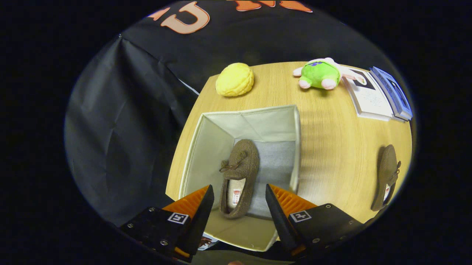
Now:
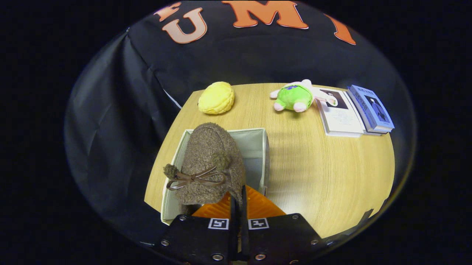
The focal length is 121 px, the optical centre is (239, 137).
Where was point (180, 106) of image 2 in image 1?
[198, 93]
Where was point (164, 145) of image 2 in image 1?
[184, 133]
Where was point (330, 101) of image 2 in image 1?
[359, 79]
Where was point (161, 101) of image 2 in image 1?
[178, 90]
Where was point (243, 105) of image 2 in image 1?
[264, 85]
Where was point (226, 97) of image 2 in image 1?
[245, 77]
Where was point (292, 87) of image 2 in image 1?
[317, 64]
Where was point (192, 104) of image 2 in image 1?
[210, 89]
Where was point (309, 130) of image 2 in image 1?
[340, 110]
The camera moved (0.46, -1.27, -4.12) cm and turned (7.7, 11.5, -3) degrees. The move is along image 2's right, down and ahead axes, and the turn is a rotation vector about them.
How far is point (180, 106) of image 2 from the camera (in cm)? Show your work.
In image 1: (198, 93)
Lens distortion: too large to triangulate
Depth by eye ~ 97.6 cm
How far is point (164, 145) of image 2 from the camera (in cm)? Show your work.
In image 1: (184, 133)
Lens distortion: too large to triangulate
Depth by eye ~ 52.9 cm
